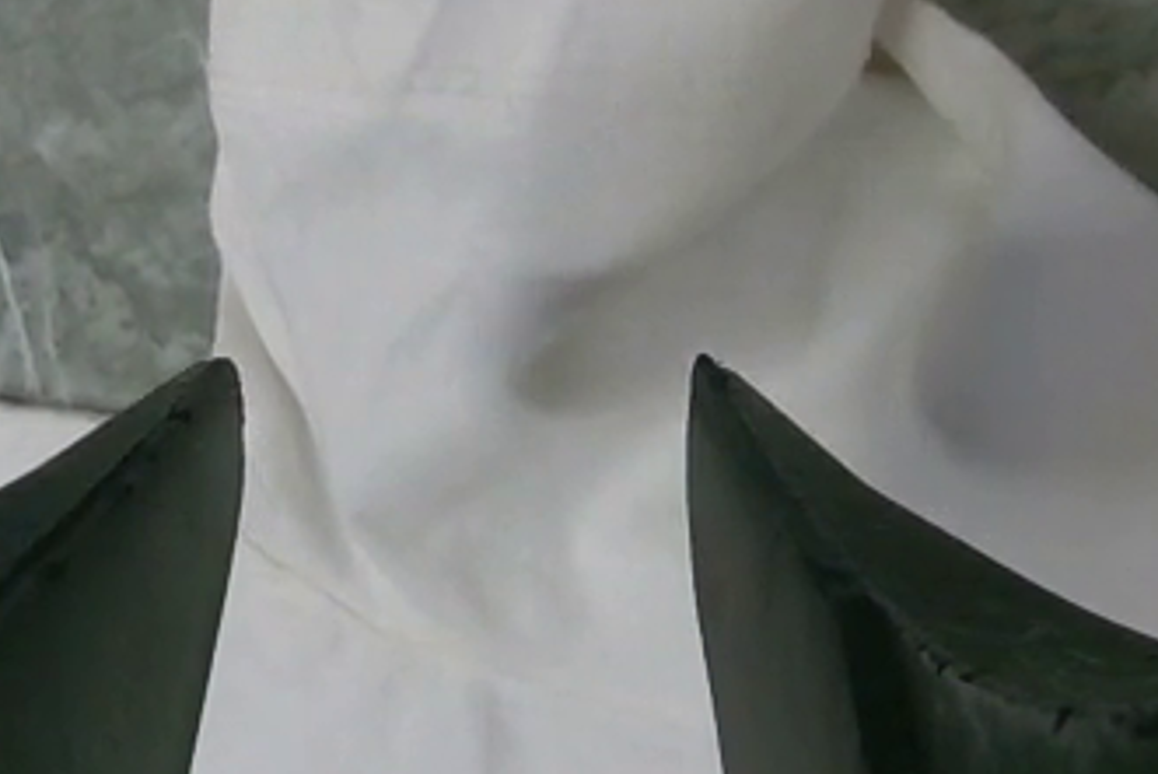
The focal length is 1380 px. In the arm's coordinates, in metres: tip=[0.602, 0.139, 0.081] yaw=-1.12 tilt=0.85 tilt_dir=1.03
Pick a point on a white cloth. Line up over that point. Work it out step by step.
White cloth: at (631, 141)
Going straight down, the gripper lands at: (556, 349)
Error right in the image ≈ 0.008 m
Error up in the image ≈ 0.026 m
Image right, in the arm's axes = (cos(yaw), sin(yaw)) = (cos(-1.12), sin(-1.12)) = (0.436, -0.900)
Image up, in the arm's axes = (-sin(yaw), cos(yaw)) = (0.900, 0.436)
Move = error right × image right + error up × image up = 0.008 × (0.436, -0.900) + 0.026 × (0.900, 0.436) = (0.027, 0.004) m
New position = tip + move = (0.602, 0.139) + (0.027, 0.004) = (0.629, 0.143) m
Distance to move = √(0.027² + 0.004²) = 0.027 m
Lined up before the move (within 0.02 m)? 0.027 ≥ 0.02, so no
